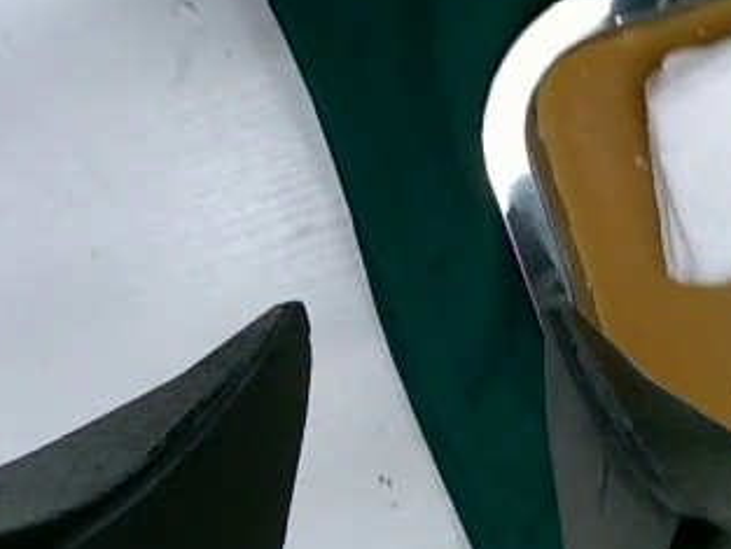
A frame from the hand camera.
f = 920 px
What's the length of the vector from the spot at pixel (x=234, y=367) to the spot at pixel (x=209, y=162)? Report lengths in m. Answer: 0.142 m
Which one is closer to the lens, the spot at pixel (x=171, y=321) or the spot at pixel (x=631, y=40), in this image? Answer: the spot at pixel (x=631, y=40)
How far does the spot at pixel (x=234, y=367) lie from the point of view of this shot? Report lengths in m. Answer: 0.115 m
